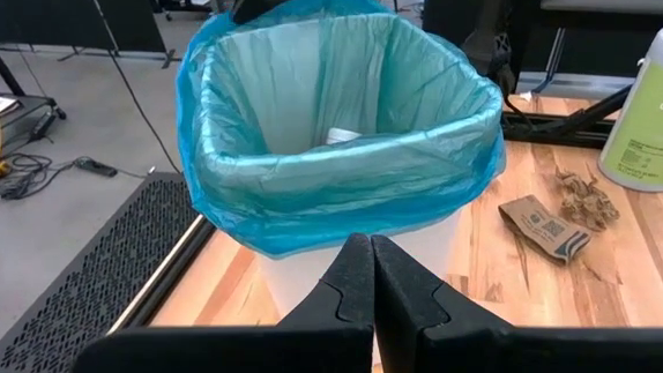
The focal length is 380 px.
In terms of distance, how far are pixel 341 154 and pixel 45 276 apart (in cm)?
182.1

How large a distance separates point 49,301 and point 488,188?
0.83 meters

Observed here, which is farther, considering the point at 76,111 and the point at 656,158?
the point at 76,111

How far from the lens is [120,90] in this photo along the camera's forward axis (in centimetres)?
289.2

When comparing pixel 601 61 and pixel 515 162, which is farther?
pixel 601 61

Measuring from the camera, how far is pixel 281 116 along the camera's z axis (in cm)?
38.4

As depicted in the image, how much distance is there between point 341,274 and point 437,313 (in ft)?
0.07

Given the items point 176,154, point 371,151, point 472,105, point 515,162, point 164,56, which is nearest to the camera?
point 371,151

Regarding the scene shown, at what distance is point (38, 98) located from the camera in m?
2.54

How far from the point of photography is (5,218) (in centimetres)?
183.5

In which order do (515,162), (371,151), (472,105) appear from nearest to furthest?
(371,151) < (472,105) < (515,162)

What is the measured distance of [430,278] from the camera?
75 mm

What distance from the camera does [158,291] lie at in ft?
1.55

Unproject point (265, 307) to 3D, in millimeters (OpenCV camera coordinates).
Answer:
(-80, 146, 451)

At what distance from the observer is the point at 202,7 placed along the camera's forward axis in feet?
11.83

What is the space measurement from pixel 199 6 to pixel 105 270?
137.57 inches

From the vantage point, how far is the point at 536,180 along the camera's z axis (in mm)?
587

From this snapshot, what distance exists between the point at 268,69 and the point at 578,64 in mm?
2700

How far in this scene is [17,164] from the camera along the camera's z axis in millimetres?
2174

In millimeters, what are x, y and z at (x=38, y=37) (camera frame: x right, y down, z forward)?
(-2474, -1260, 3199)

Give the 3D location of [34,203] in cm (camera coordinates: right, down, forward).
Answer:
(-150.4, 8.8, 190.8)

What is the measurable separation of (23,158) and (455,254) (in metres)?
2.64

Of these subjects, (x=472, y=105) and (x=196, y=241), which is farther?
(x=196, y=241)
